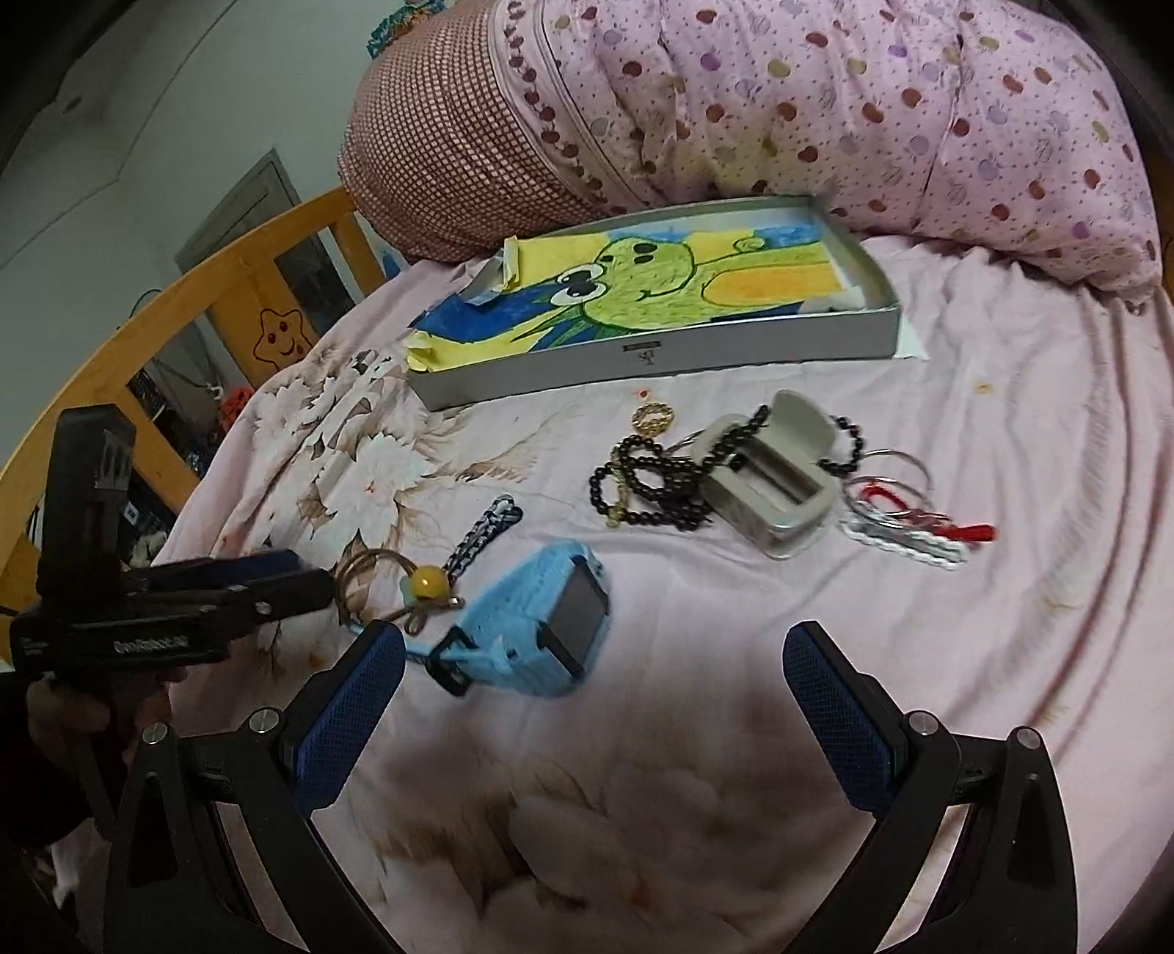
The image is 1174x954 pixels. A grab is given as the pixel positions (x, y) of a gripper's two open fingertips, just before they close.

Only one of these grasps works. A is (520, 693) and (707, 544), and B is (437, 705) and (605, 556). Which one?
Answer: B

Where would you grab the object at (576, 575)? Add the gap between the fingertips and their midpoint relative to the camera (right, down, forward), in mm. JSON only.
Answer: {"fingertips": [[495, 719], [508, 564]], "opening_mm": 69, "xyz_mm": [-34, 55, 167]}

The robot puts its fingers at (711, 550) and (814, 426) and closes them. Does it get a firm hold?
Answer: Yes

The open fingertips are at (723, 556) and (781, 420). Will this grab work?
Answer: Yes

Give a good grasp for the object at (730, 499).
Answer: [[671, 478], [858, 483]]

